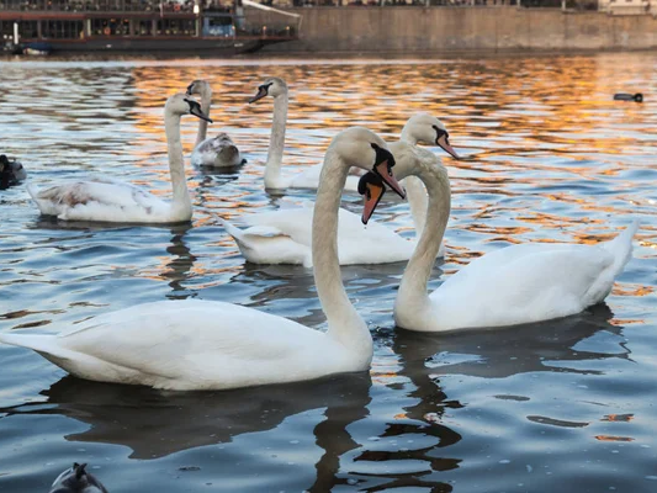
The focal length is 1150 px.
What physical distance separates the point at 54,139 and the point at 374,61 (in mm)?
56284

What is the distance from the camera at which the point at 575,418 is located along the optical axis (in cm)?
590

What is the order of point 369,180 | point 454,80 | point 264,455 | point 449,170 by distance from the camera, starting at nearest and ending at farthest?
point 264,455 < point 369,180 < point 449,170 < point 454,80

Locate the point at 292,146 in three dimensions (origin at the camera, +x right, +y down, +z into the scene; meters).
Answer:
(-0.65, -1.81, 20.68)

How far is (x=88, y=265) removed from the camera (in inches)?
389

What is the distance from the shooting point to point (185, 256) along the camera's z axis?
34.1ft

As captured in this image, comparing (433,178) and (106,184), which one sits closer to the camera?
(433,178)

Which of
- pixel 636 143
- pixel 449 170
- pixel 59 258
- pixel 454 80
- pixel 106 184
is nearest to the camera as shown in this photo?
pixel 59 258

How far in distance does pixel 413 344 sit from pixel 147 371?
196 centimetres

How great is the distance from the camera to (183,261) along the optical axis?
10.2m

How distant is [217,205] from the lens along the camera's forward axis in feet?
44.7

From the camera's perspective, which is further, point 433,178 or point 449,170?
point 449,170

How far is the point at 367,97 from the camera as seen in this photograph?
35100mm

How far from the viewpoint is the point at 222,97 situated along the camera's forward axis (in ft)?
115

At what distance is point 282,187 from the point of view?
14.7 m

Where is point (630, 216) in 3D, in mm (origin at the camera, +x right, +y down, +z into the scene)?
(3209, -321, 12195)

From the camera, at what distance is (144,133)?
22842 mm

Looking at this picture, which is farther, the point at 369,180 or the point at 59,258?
the point at 59,258

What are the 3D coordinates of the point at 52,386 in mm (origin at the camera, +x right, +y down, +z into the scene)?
(-1539, 780, 6383)

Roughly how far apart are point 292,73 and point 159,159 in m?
38.3

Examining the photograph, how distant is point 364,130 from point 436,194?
4.33 feet

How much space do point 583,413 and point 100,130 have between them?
18911 millimetres

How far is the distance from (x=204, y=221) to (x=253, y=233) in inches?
109
